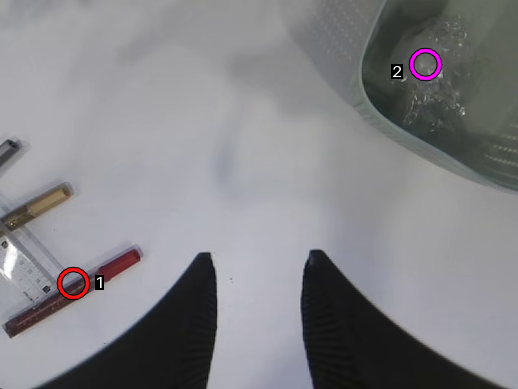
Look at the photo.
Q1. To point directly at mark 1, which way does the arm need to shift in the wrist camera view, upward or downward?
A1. down

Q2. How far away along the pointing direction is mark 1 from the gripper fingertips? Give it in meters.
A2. around 0.175 metres

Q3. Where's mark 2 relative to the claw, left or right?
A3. right

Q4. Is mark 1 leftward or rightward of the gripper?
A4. left

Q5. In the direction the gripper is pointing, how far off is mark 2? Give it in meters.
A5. around 0.196 metres

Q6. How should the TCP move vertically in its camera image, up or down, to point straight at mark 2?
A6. up

